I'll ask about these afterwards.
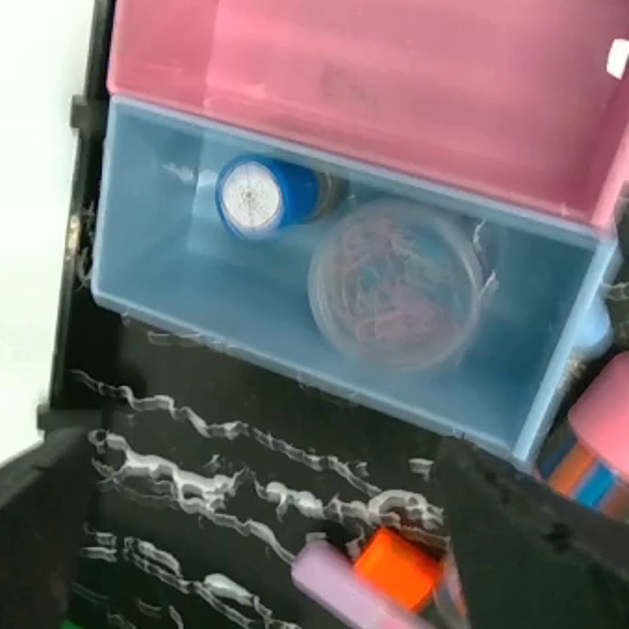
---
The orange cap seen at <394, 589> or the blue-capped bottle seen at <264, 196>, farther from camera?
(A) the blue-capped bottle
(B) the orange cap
(B)
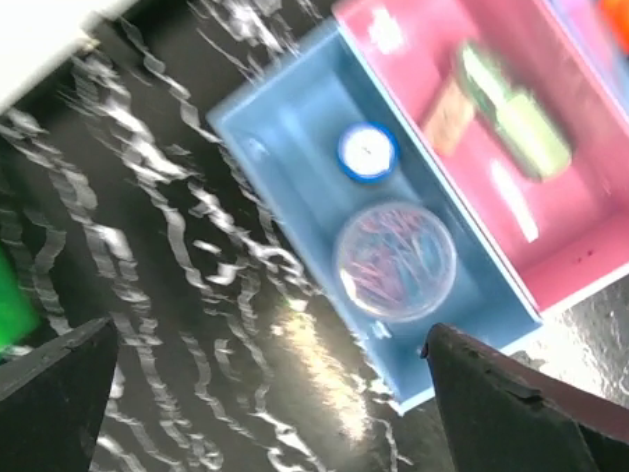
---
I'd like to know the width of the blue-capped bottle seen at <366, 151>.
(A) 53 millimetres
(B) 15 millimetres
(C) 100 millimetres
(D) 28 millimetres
(D)
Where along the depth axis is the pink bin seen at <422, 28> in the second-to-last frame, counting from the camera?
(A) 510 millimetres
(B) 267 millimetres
(B)
